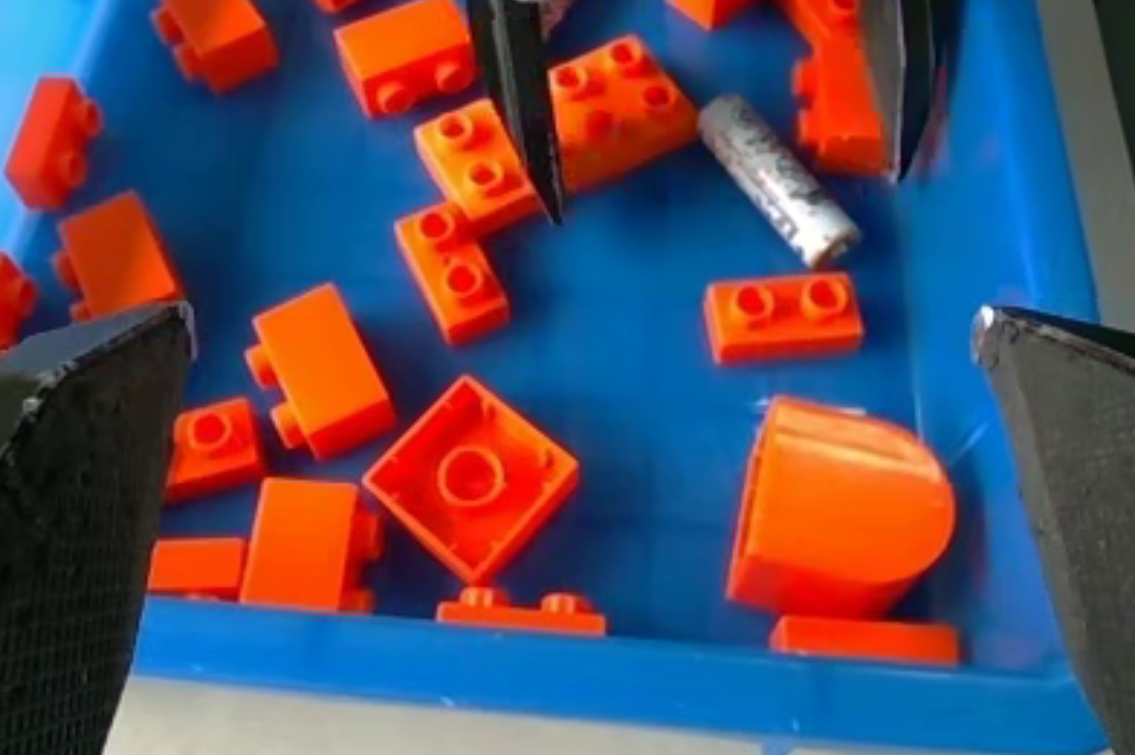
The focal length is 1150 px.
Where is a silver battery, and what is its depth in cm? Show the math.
Pixel: (736, 137)
Edge pixels: (708, 104), (838, 252)
Apparent size = sqrt((838 - 708)^2 + (252 - 104)^2) = 197 px
True size: about 4.4 cm
Distance = focal length * true size / apparent size = 1150 * 4.4 / 197 = 25.7 cm
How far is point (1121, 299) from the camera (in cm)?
23.7
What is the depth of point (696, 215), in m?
0.254
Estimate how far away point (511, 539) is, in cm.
20.6
